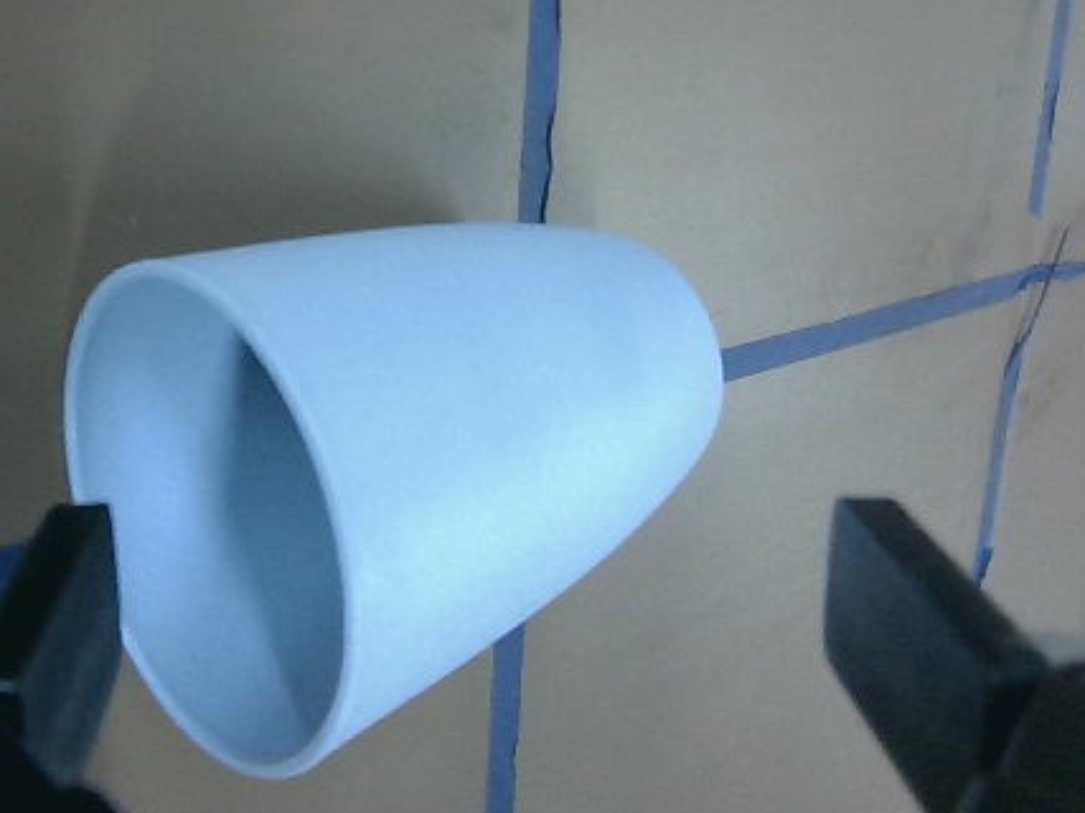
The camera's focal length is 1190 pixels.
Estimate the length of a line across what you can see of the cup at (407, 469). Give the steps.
Physical size: about 7.1 cm
Endpoints: (254, 244), (513, 624)
Apparent size = sqrt((513 - 254)^2 + (624 - 244)^2) = 460 px
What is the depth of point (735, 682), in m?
0.359
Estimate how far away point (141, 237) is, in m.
0.212
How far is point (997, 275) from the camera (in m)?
0.408
